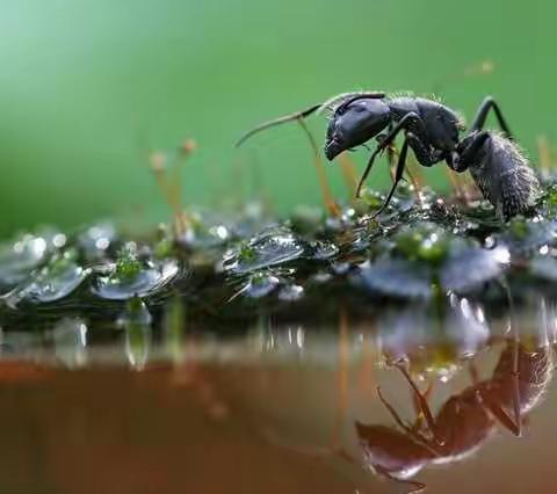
- Tell me the distance between the camera and the black ant.
- About 6.1 centimeters.
- Distance between the water droplet at (135, 276) and the black ant at (427, 142) please
- About 1.6 centimeters.
- How long does the black ant measure from end to end?
- About 1.2 centimeters.
- Looking at this photo, what's the depth of the water droplet at (135, 276)?
- About 5.1 centimeters.
